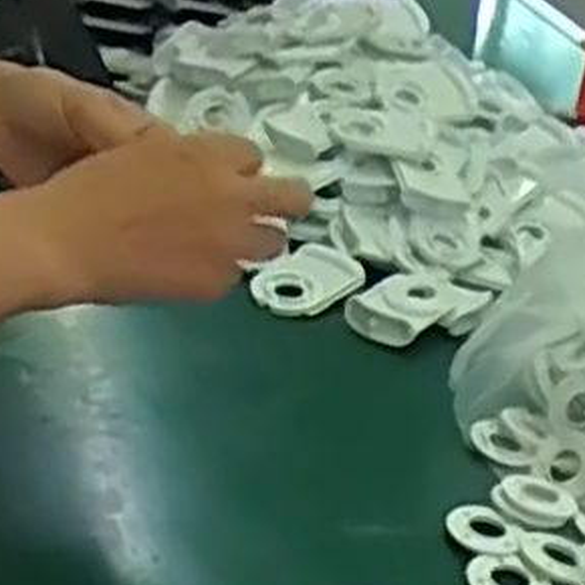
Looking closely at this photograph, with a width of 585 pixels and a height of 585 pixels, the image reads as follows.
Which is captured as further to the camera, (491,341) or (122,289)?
(491,341)

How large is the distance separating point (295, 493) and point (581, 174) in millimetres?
493

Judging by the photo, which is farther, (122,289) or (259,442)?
(259,442)

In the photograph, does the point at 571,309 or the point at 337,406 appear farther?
the point at 337,406

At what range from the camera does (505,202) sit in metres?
1.051

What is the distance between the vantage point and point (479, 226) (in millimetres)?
1028

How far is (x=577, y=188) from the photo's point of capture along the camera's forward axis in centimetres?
107.6

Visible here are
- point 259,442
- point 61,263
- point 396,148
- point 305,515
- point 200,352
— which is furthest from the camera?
point 396,148

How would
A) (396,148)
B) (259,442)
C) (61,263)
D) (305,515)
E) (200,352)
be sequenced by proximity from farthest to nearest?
1. (396,148)
2. (200,352)
3. (259,442)
4. (305,515)
5. (61,263)

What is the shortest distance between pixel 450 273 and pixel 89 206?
0.469 metres

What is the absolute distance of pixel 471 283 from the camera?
97.0 cm

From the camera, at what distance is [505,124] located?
1140 millimetres

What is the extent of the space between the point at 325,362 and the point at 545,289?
0.565 ft

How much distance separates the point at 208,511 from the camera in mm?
677

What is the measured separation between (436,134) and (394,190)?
0.067 m

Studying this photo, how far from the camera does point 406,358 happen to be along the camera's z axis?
868 mm

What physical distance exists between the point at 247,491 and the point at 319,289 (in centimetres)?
24.9

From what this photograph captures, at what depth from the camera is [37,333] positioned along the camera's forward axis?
2.548 feet

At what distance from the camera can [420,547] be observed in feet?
2.190

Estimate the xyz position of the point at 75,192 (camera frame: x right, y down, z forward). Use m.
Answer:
(-0.091, -0.041, 0.537)

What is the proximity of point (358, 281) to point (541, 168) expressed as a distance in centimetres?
24.5

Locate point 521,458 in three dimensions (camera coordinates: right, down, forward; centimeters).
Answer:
(13.9, 10.1, 74.3)

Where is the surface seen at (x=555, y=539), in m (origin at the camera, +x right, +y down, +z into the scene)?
(0.145, 0.136, 0.669)
